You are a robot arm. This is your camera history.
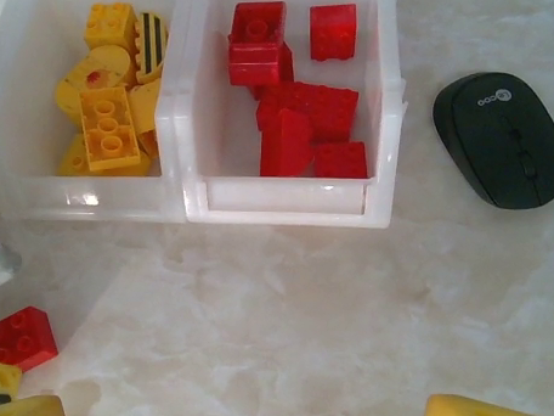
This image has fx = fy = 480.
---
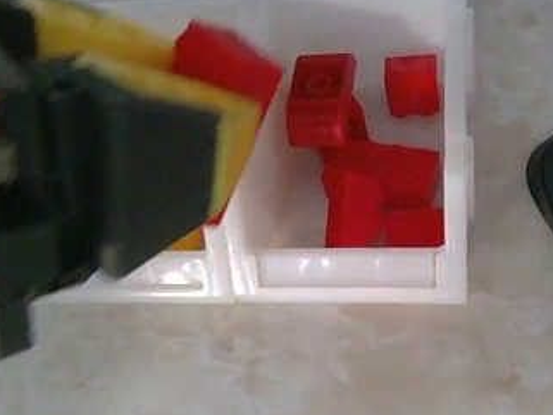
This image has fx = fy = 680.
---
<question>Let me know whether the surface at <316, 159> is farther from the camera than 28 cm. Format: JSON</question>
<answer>{"answer": true}</answer>
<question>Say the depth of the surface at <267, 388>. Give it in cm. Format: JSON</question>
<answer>{"answer_cm": 35.6}</answer>
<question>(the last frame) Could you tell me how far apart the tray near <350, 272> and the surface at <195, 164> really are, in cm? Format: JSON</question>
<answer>{"answer_cm": 15.4}</answer>
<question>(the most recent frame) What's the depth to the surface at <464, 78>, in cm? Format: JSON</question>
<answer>{"answer_cm": 33.8}</answer>
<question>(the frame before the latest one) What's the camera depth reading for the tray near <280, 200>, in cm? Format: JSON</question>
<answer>{"answer_cm": 27.8}</answer>
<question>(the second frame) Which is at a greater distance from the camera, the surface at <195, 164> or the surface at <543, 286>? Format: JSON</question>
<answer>{"answer": "surface at <543, 286>"}</answer>
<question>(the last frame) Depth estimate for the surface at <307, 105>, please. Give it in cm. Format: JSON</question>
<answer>{"answer_cm": 38.3}</answer>
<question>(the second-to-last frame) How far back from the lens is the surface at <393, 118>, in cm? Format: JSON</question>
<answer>{"answer_cm": 25.1}</answer>
